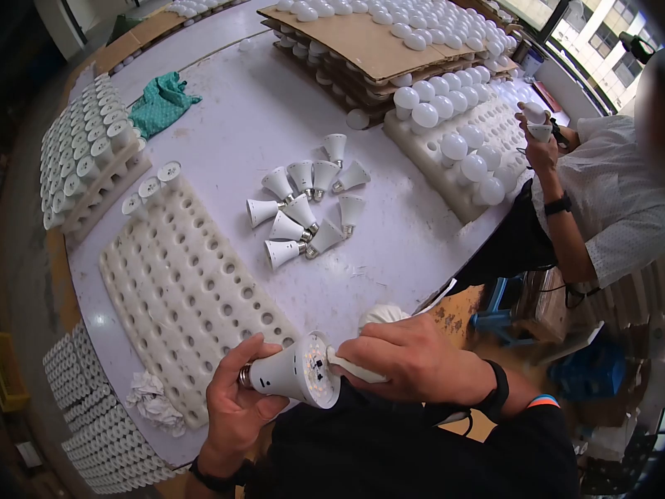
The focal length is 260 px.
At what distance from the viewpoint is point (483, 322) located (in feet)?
3.827

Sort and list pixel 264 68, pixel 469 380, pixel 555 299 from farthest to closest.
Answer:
pixel 555 299, pixel 264 68, pixel 469 380

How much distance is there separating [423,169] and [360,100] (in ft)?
0.834

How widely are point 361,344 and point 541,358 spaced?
6.024 ft

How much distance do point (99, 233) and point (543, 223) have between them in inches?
50.63

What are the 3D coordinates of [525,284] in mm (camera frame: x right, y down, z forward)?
(995, 182, 1036)

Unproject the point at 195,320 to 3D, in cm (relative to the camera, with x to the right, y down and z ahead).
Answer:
(-30.1, 15.8, 49.1)

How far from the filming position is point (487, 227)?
0.642 meters

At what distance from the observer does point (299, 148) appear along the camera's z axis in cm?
64.9

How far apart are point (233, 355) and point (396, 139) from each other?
0.666 meters

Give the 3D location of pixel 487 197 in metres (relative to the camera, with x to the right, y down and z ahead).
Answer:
(0.356, -0.119, 0.501)

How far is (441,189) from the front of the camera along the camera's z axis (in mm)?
613

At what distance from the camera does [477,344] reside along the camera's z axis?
129.5 centimetres

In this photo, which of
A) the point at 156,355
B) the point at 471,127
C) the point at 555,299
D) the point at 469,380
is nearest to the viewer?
the point at 469,380

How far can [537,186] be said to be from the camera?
20.26 inches

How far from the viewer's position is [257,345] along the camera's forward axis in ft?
0.630

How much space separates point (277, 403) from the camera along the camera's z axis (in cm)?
18.8

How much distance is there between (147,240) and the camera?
53.0 centimetres

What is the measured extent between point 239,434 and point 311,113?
76.5cm

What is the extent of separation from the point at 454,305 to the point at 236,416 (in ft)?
4.672

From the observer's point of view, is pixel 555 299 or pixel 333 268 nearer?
pixel 333 268

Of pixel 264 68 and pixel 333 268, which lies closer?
pixel 333 268
